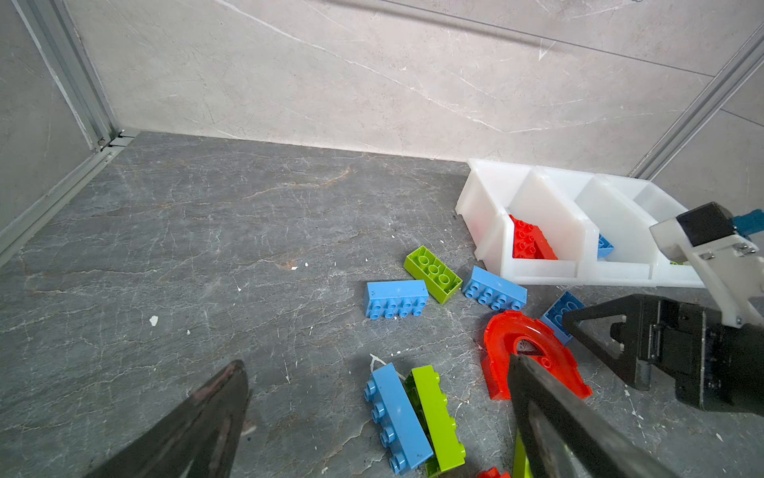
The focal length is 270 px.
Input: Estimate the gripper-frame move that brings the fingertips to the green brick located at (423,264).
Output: right by 53 mm, down by 95 mm, forward by 207 mm
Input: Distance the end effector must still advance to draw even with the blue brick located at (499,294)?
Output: 175 mm
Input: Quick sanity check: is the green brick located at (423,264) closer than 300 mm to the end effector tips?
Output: yes
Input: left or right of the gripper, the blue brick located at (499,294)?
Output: right
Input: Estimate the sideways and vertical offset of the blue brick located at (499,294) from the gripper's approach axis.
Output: right by 136 mm, down by 113 mm
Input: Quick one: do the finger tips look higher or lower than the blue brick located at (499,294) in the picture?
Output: lower
